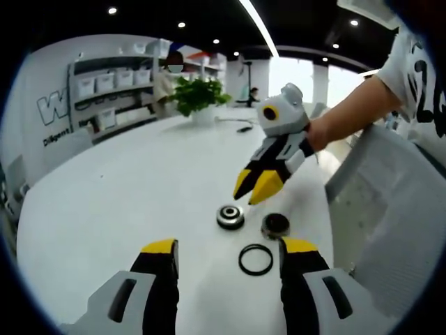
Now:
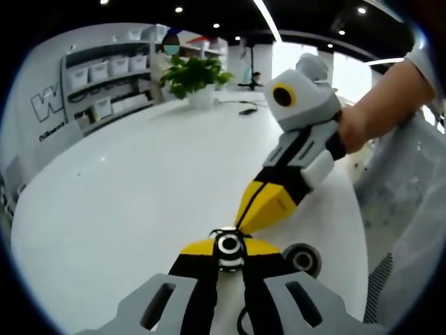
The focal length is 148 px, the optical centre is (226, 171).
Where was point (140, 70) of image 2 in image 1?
[144, 84]
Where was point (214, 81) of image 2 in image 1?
[215, 101]
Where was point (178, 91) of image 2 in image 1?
[183, 110]
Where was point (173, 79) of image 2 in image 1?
[180, 99]
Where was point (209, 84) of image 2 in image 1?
[211, 104]
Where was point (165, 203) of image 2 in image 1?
[186, 193]
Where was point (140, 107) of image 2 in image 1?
[143, 120]
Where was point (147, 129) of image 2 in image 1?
[159, 142]
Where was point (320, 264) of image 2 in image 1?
[287, 223]
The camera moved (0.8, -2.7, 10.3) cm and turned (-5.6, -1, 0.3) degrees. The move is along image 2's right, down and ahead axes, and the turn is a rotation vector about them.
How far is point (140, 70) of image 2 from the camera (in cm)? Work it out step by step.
Same point in image 1: (144, 84)
Lens distortion: too large to triangulate
Estimated depth ~ 154.3 cm
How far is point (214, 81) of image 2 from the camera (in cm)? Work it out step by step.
Same point in image 1: (215, 101)
Lens distortion: too large to triangulate
Estimated depth ~ 63.5 cm
